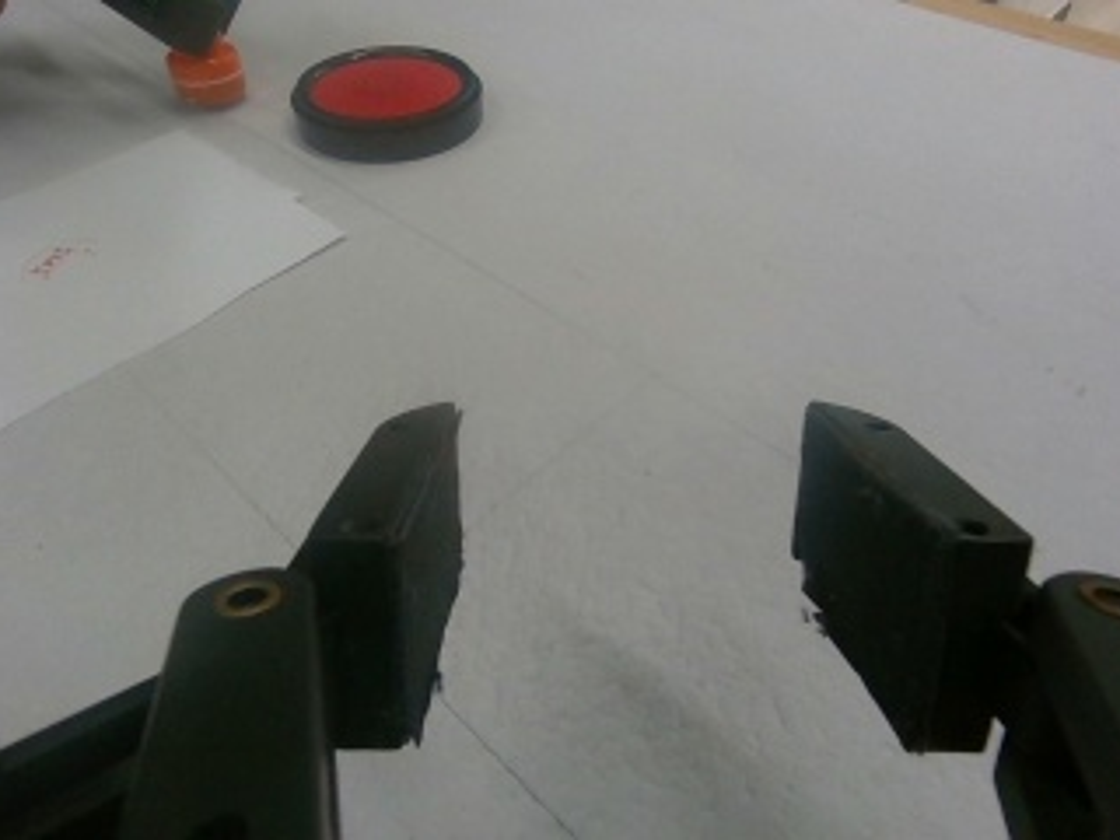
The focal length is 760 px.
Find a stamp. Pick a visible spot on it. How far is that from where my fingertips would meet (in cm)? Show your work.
Where the fingertips would meet: pixel (622, 463), depth ≈ 11.2 cm
Stamp: pixel (201, 71), depth ≈ 27.7 cm
Forward = object depth − fingertip depth = 27.7 − 11.2 = 16.5 cm
Right of the fingertips ≈ -14.1 cm
Down from the fingertips ≈ -13.4 cm
Distance = √(forward² + right² + down²) = √(16.5² + (-14.1)² + (-13.4)²) = 25.5 cm
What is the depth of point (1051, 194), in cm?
25.3
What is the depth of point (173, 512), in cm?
16.3
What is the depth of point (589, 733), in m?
0.132
